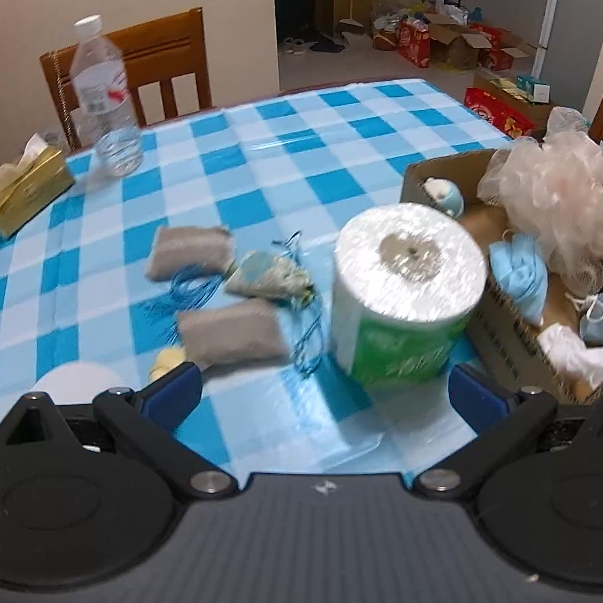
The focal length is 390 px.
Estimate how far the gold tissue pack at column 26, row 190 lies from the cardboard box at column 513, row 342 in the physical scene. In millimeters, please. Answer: Around 572 millimeters
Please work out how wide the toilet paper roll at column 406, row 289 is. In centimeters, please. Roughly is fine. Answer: Around 9 centimeters
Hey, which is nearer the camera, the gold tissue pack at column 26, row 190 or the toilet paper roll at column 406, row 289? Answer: The toilet paper roll
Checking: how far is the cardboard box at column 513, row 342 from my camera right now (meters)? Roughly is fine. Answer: Around 0.25 meters
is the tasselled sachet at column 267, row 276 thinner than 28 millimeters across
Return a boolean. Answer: False
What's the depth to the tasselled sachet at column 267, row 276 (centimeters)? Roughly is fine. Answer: Around 33 centimeters
